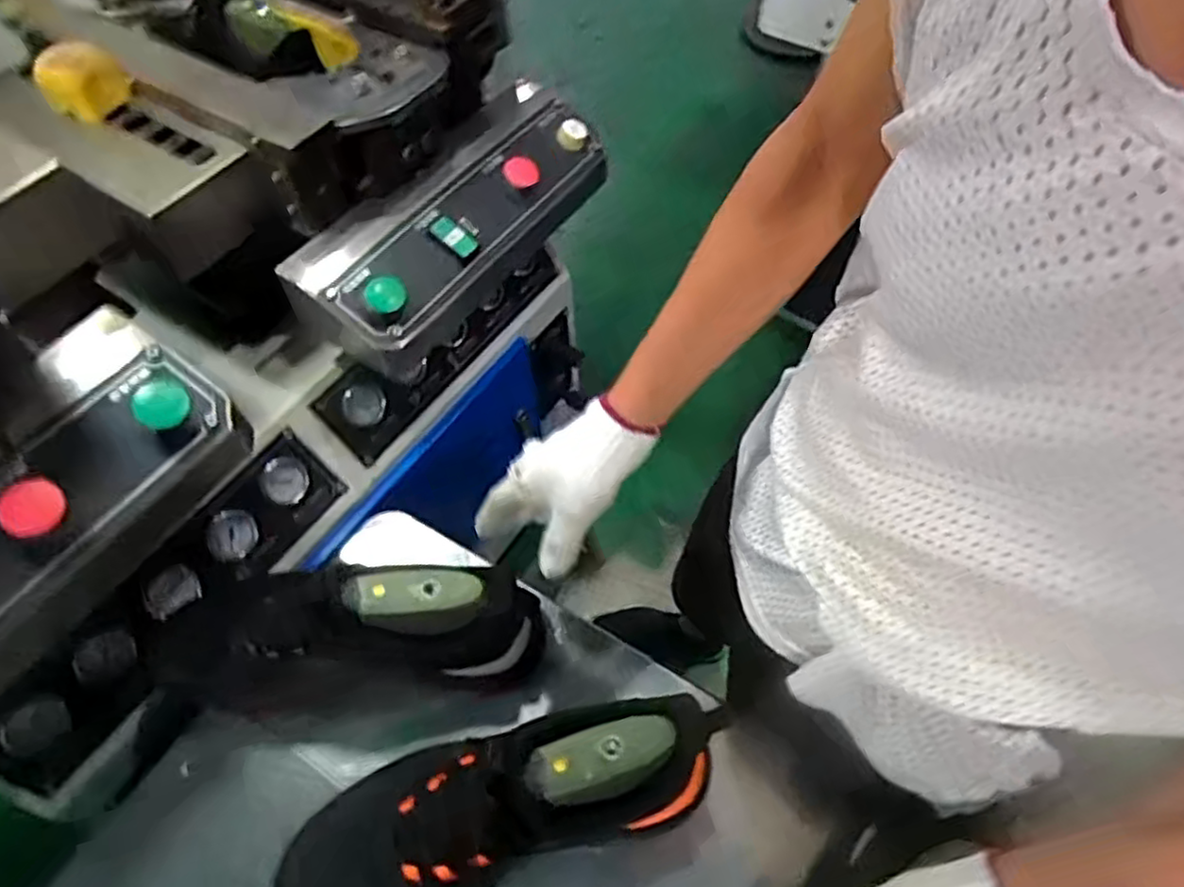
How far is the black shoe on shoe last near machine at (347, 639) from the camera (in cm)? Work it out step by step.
Edges: (150, 654), (541, 612)
Actual span: about 35.5 cm
Span in pixels = sqrt((541 - 150)^2 + (654 - 612)^2) = 393 px
Focal length: about 700 px
Distance = focal length * actual span / span in pixels = 700 * 35.5 / 393 = 63.2 cm
